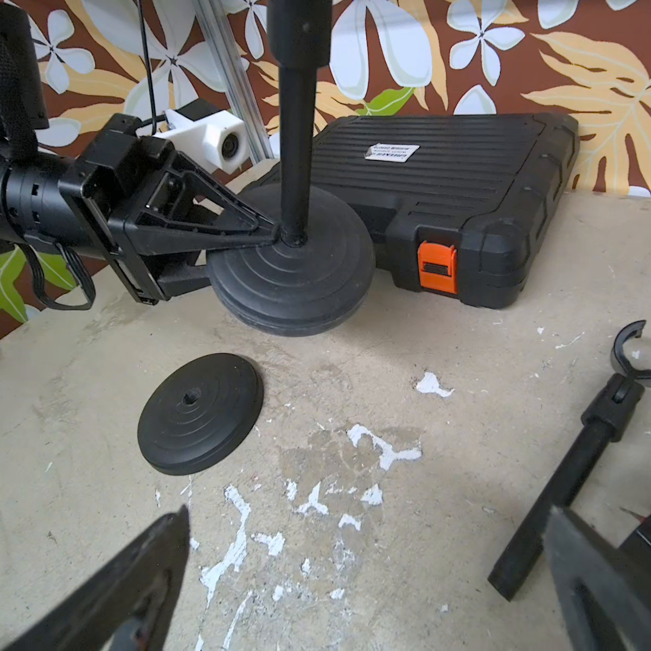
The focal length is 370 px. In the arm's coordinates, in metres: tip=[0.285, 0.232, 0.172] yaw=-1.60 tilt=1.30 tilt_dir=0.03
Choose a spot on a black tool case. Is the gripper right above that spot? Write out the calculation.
Black tool case: at (457, 209)
Going straight down, the gripper lands at: (422, 649)
Offset right in the image: about 0.073 m
Offset up in the image: about 0.283 m
Image right, in the arm's axes = (cos(yaw), sin(yaw)) = (cos(-1.60), sin(-1.60)) = (-0.029, -1.000)
Image up, in the arm's axes = (-sin(yaw), cos(yaw)) = (1.000, -0.029)
Move = offset right * image right + offset up * image up = 0.073 * (-0.029, -1.000) + 0.283 * (1.000, -0.029) = (0.281, -0.081) m
Goal = tip + move = (0.285, 0.232) + (0.281, -0.081) = (0.566, 0.151) m
Distance to move = sqrt(0.281^2 + (-0.081)^2) = 0.292 m
Lined up (within 0.02 m)? 0.292 >= 0.02, so no
